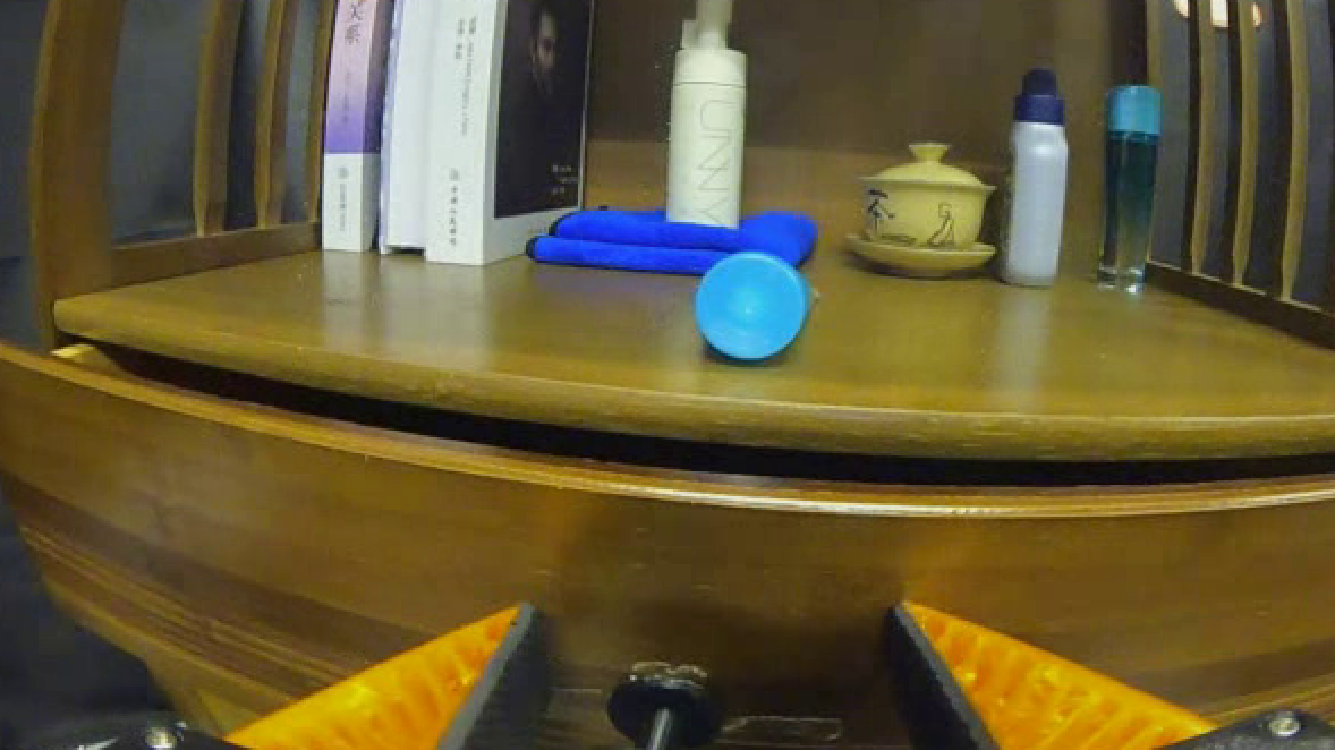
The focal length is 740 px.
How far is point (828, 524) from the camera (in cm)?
13.2
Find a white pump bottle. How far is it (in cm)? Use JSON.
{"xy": [708, 105], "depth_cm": 40.9}
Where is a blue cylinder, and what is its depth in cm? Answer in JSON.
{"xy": [753, 304], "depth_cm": 20.4}
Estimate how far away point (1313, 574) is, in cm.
12.6
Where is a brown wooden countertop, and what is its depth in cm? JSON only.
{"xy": [1055, 377], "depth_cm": 20.7}
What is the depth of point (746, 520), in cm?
13.3
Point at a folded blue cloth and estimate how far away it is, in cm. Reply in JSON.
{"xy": [647, 241], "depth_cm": 37.9}
